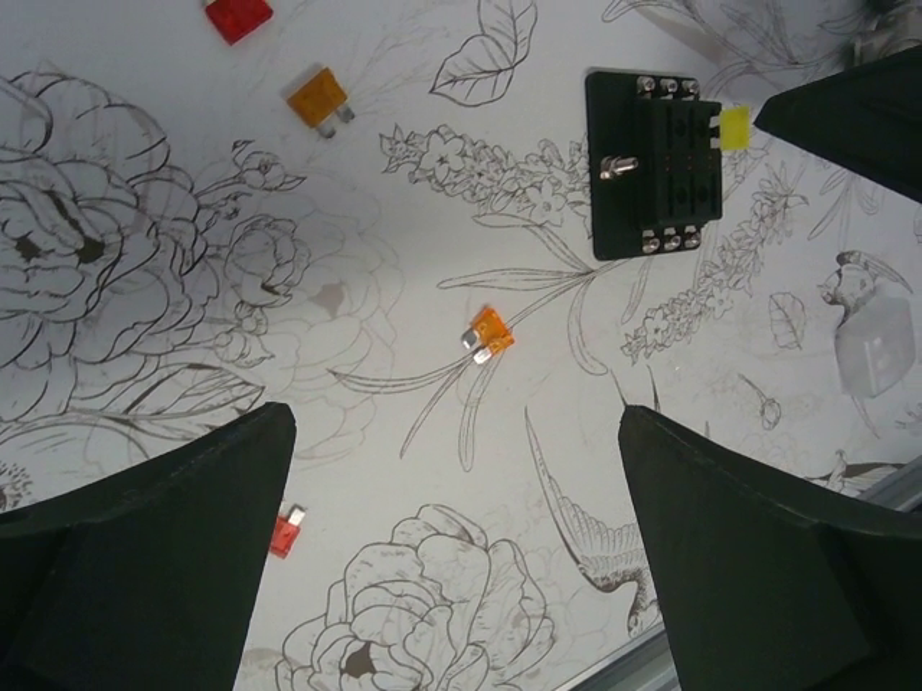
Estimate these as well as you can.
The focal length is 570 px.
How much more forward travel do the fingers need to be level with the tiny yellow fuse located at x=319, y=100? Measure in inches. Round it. 4 inches along the approach axis.
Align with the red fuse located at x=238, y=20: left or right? Pretty sure it's left.
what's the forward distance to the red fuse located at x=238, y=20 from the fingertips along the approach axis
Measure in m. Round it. The red fuse located at x=238, y=20: 0.12 meters.
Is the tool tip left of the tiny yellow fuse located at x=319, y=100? no
